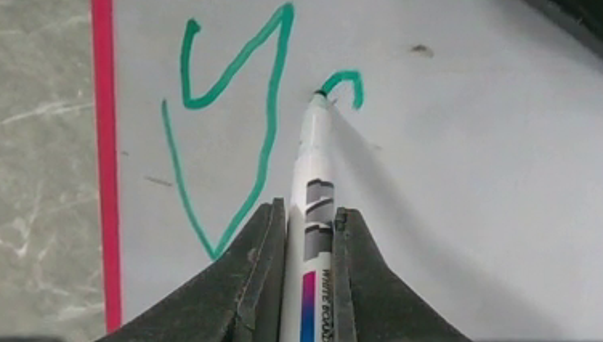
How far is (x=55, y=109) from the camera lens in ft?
1.459

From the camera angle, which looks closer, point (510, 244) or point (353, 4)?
point (353, 4)

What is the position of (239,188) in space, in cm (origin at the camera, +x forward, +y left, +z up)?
(21.0, 1.8, -0.5)

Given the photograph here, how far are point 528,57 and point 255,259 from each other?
95mm

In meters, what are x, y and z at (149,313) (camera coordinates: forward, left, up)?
(0.091, 0.019, -0.018)

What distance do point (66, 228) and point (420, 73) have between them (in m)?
0.292

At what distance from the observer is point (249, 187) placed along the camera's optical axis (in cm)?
20.9

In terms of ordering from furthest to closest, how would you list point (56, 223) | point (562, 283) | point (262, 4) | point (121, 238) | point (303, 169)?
point (56, 223) → point (121, 238) → point (562, 283) → point (262, 4) → point (303, 169)

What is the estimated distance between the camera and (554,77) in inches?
6.70

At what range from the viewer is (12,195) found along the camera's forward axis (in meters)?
0.423

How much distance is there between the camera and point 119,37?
19.4 centimetres

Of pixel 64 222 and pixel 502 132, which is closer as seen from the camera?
pixel 502 132

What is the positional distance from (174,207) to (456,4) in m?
0.108

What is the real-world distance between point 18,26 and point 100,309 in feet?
0.688

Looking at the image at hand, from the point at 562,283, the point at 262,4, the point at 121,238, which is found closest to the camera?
the point at 262,4

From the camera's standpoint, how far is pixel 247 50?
186 millimetres

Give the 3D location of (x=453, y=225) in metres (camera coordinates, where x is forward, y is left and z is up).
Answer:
(0.197, -0.043, -0.015)

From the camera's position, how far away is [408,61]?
176mm

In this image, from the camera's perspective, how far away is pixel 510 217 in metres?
0.192

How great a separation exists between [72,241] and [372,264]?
13.03 inches

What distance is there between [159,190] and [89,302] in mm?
199

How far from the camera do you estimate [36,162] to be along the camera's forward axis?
0.431 metres
